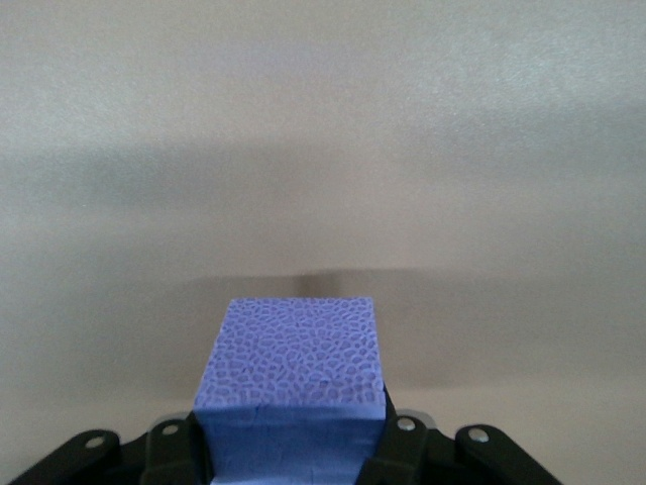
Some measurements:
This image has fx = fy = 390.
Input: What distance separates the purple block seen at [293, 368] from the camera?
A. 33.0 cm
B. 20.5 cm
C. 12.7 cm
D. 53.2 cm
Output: C
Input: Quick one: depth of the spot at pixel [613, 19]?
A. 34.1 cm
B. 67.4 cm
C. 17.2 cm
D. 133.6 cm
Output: C
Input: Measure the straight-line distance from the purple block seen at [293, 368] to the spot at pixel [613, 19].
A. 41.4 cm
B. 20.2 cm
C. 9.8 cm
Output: B
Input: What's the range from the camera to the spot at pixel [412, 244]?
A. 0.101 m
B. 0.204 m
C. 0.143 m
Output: B
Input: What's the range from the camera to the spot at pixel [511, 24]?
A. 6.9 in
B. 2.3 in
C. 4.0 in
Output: A
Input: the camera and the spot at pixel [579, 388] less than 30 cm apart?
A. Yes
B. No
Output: A
